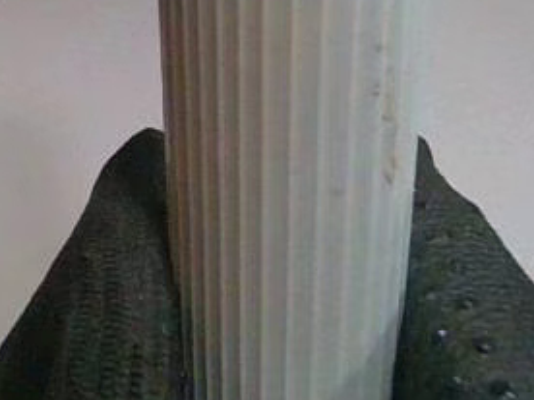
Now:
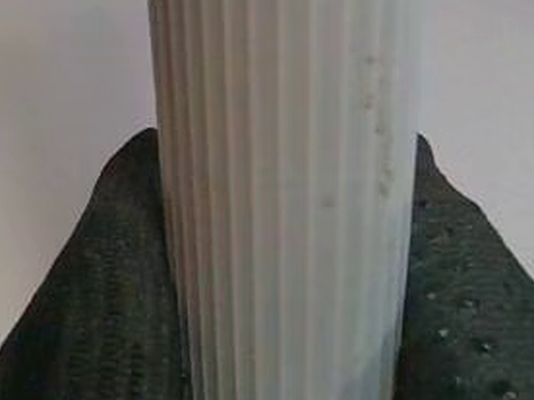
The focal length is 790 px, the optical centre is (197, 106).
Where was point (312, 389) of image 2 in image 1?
moved
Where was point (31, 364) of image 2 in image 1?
on the gripper
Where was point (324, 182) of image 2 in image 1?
moved
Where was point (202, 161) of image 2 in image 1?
moved
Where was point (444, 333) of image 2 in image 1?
on the gripper
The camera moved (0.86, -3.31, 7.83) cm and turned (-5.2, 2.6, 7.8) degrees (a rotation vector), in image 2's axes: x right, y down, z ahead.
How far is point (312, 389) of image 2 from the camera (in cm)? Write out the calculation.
Same point in image 1: it moved, so can't triangulate
Depth by eye ≈ 6.7 cm
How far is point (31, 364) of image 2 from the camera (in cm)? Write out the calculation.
Same point in image 1: it moves with the camera, so can't triangulate
Depth by eye ≈ 6.1 cm
